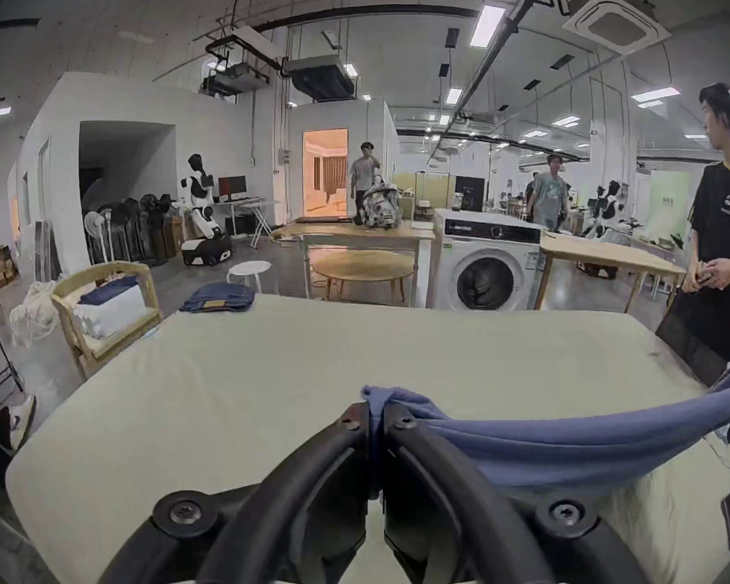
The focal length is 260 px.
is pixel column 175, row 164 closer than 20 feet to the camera yes
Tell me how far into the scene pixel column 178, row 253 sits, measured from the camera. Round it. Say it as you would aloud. thirteen feet
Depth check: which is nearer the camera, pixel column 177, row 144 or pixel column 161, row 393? pixel column 161, row 393
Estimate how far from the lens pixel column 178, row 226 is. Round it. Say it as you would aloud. twelve feet
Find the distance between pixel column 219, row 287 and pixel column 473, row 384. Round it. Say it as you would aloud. three feet
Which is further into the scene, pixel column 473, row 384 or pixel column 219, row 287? pixel column 219, row 287
